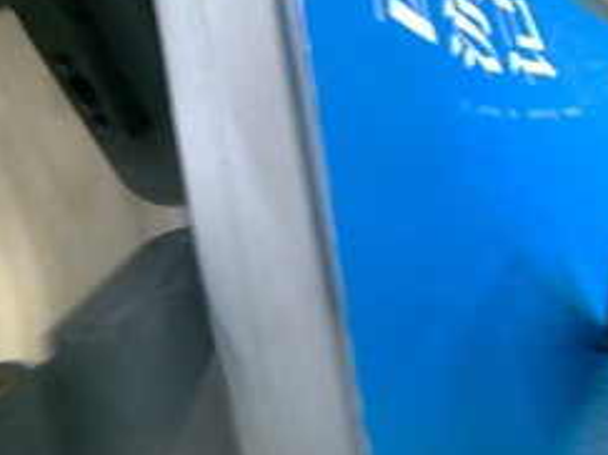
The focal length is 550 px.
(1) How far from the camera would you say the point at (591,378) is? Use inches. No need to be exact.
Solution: ~4 inches
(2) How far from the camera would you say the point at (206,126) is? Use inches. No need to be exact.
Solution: ~3 inches
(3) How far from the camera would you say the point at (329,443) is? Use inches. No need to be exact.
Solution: ~3 inches
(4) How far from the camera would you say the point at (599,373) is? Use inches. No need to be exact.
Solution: ~4 inches
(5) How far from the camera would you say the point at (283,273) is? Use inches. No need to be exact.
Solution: ~3 inches
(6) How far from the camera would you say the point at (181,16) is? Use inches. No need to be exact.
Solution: ~3 inches
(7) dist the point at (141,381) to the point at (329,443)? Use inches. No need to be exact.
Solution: ~1 inch
